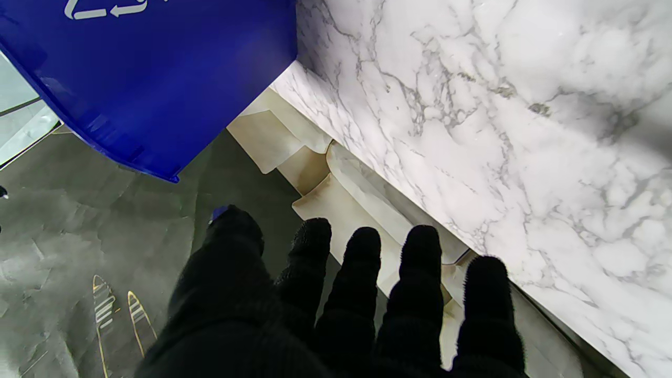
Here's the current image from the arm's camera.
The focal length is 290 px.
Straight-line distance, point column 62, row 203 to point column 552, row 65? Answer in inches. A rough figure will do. 46 in
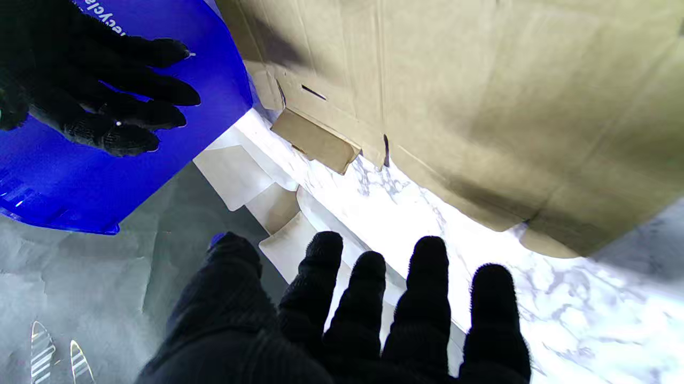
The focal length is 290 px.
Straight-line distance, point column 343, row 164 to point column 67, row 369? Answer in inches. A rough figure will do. 32 in
